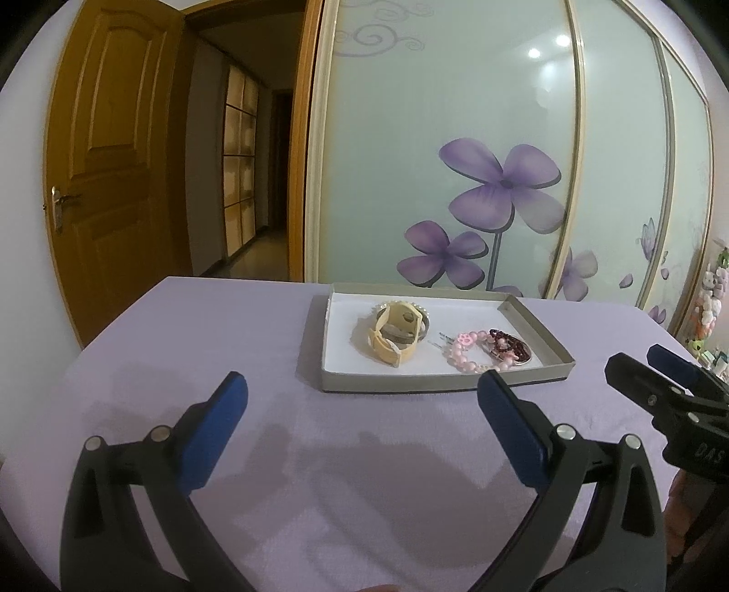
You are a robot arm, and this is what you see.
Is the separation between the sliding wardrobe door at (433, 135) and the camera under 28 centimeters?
no
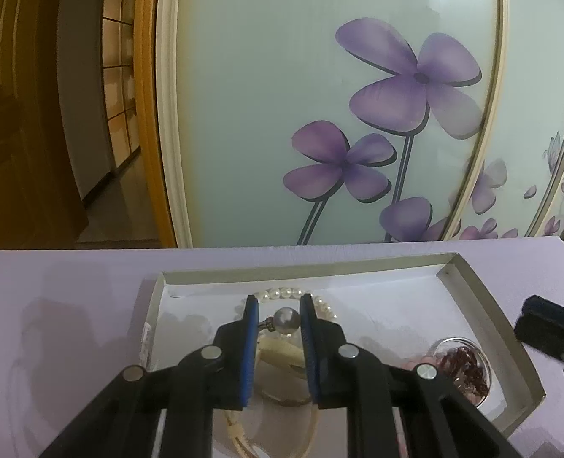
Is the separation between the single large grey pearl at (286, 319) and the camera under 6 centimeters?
no
